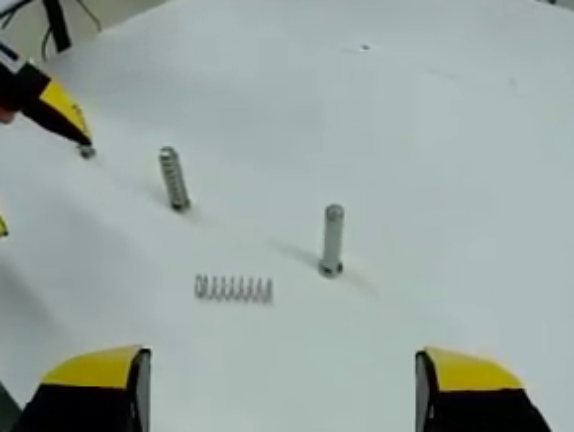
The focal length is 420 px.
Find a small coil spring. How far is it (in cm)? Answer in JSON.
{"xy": [210, 288], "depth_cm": 28.3}
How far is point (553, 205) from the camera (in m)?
0.318
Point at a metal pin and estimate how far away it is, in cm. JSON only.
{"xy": [333, 218], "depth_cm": 25.3}
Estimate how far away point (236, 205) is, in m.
0.347
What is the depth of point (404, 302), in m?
0.263
